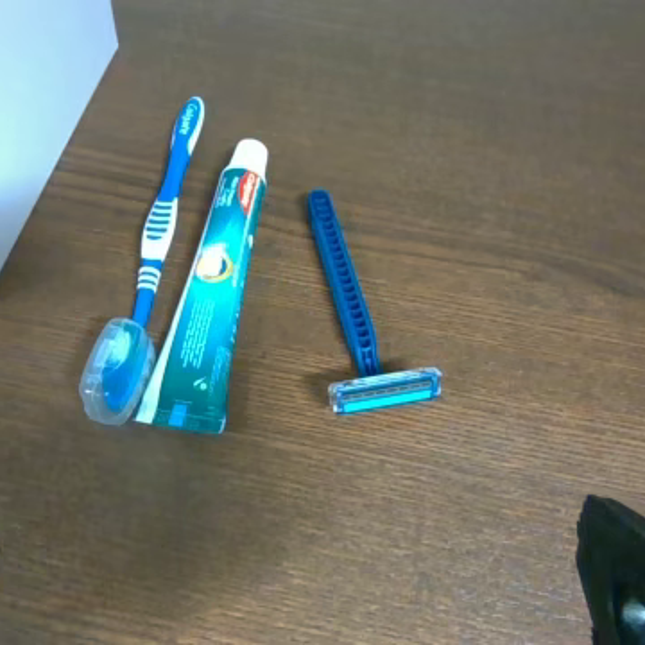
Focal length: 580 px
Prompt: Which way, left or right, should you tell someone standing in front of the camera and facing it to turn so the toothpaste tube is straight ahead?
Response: right

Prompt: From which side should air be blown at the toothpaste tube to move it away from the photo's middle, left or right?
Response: right

